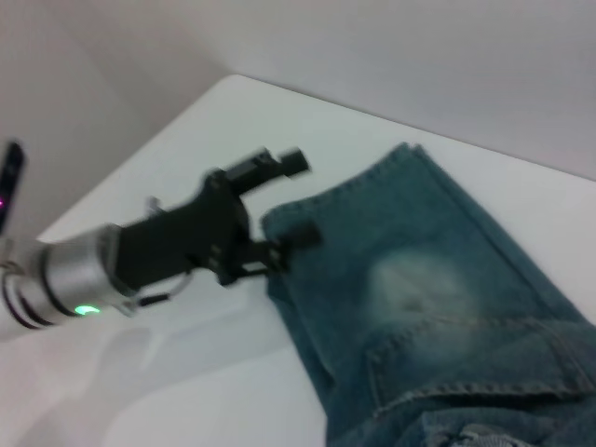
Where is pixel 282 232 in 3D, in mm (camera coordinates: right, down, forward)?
(-23, 8, 597)

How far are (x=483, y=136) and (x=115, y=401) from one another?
1.416 ft

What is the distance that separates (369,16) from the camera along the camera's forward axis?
0.529 metres

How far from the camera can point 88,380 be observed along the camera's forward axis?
580 millimetres

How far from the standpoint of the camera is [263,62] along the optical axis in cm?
77.3

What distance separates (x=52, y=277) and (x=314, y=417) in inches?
8.93

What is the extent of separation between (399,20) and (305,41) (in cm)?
17.0

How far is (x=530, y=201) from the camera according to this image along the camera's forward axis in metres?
0.485

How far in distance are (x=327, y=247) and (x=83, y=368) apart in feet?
0.945

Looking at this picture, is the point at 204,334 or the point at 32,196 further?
the point at 32,196

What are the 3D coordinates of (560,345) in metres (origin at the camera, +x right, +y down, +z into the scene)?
(0.170, 0.080, 0.380)

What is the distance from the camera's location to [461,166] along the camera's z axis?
1.799 feet

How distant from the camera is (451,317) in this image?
0.439 metres

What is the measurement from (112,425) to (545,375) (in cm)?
37.9

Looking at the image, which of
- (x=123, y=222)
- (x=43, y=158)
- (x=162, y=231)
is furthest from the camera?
(x=43, y=158)

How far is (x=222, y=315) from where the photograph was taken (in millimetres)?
558

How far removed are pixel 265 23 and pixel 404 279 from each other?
376mm

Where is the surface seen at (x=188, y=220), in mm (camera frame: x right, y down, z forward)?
(-87, -3, 422)

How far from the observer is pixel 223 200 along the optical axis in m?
0.420

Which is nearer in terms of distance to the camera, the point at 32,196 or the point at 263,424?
the point at 263,424

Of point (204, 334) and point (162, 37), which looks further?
point (162, 37)

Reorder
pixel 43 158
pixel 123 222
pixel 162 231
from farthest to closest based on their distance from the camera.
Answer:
pixel 43 158 > pixel 123 222 > pixel 162 231

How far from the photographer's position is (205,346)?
539mm
